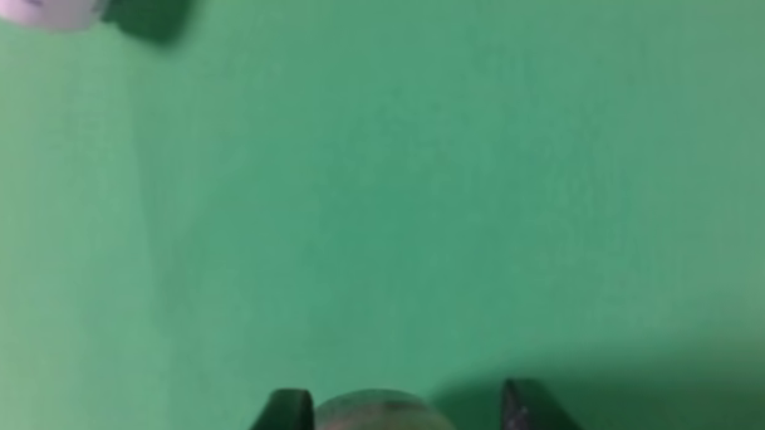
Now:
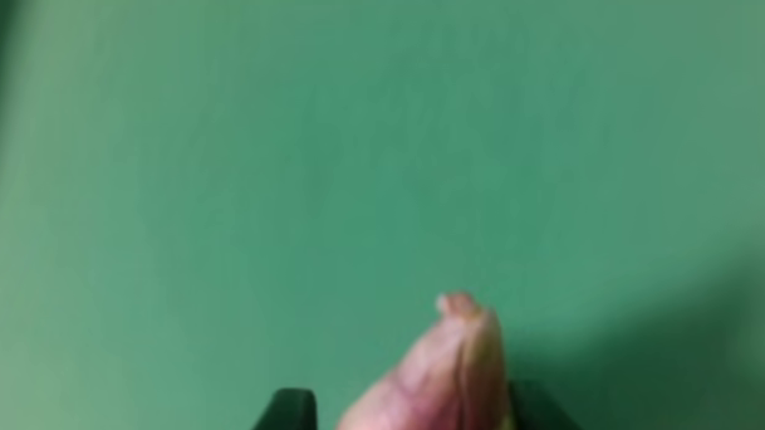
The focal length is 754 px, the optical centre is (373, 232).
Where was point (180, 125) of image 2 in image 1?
out of view
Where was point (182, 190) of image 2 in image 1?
out of view
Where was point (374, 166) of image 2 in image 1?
out of view
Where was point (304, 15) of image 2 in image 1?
out of view
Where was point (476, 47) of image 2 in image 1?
out of view
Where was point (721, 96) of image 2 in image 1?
out of view
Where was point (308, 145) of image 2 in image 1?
out of view
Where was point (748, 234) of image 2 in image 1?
out of view
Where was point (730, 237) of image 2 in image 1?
out of view
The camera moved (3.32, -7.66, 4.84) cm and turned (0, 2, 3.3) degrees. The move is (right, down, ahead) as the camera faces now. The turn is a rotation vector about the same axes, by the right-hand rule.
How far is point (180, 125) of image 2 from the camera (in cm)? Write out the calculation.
In image 1: out of view, so can't triangulate
Estimated depth ≈ 15.3 cm
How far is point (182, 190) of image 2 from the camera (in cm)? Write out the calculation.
In image 1: out of view, so can't triangulate
Estimated depth ≈ 15.7 cm
